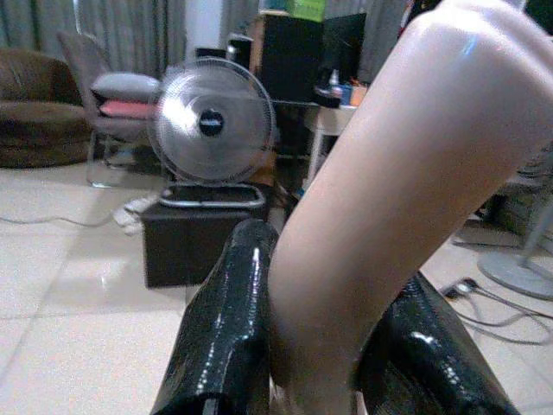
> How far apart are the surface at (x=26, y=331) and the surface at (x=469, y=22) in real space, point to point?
49.6 in
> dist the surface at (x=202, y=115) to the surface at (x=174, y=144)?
5.2 in
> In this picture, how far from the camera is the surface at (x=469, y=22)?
2.6 in
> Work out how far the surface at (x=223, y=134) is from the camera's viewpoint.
45.3 in
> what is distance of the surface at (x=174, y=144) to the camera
44.6 in
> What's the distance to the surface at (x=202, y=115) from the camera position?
44.4 in
